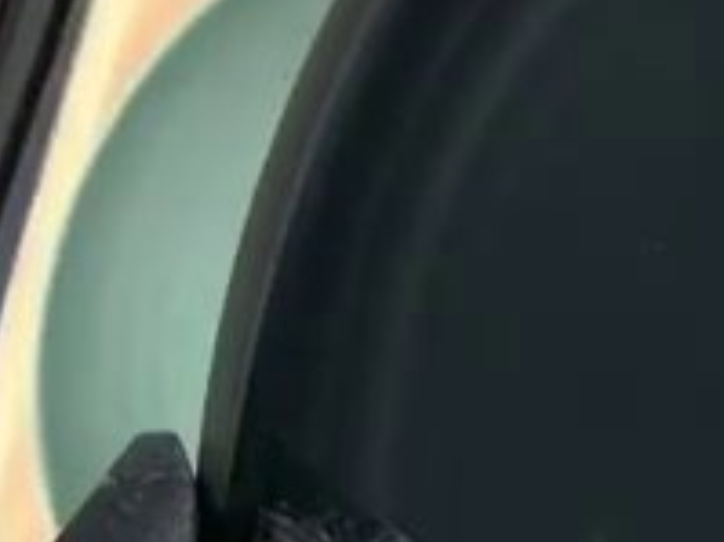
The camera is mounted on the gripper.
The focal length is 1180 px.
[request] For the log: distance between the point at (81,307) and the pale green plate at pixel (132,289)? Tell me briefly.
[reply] Around 1.1 cm.
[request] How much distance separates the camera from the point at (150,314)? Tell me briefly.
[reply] It's about 23.1 cm away.
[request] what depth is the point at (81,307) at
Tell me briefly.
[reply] Its depth is about 22.7 cm.
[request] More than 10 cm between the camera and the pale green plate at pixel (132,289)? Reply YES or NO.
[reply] YES
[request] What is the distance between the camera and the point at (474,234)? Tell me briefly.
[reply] The point at (474,234) sits about 12.6 cm away.
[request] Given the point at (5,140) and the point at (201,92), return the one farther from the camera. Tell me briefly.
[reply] I think the point at (5,140).
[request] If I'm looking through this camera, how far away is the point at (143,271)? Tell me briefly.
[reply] About 23.0 cm from the camera.
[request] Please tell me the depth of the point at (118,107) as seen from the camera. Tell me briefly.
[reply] I'd estimate 23.4 cm.
